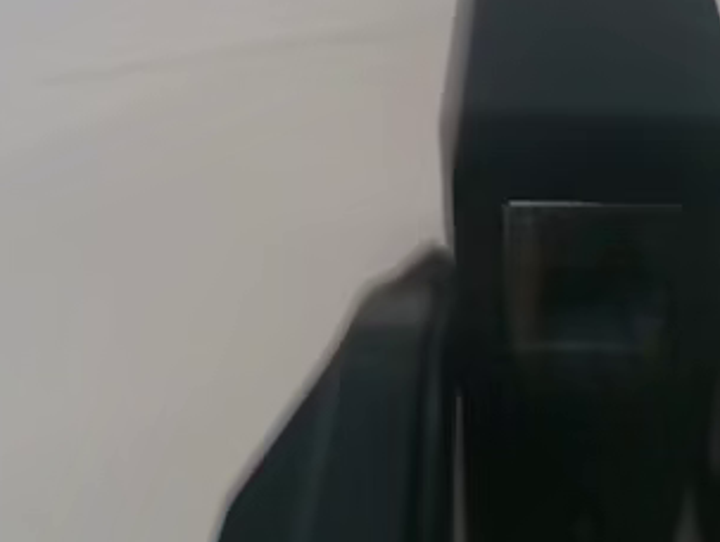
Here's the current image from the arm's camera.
Operator: Say the depth of point (633, 343). Measure in meters. No need to be exact.
Robot: 0.07 m
Operator: Give the depth of point (576, 60) relative to the camera. Measure in meters. No need to be exact.
Robot: 0.08 m
Operator: depth from camera for point (547, 93)
Measure in meters. No need to be exact.
Robot: 0.07 m
Operator: What's the z-distance of point (673, 274) from the camera in meters? No need to be exact.
Robot: 0.07 m
Operator: Let me check the distance from point (390, 424) to point (580, 115). Measure in meters. No need to be exact.
Robot: 0.03 m
Operator: i need the depth for point (588, 127)
Measure in meters. No need to be exact.
Robot: 0.07 m
Operator: How far does point (588, 127) sit from point (576, 60) in meters? No need to be exact.
Robot: 0.01 m
Operator: the depth at point (580, 115) in meters? No need to be exact.
Robot: 0.07 m
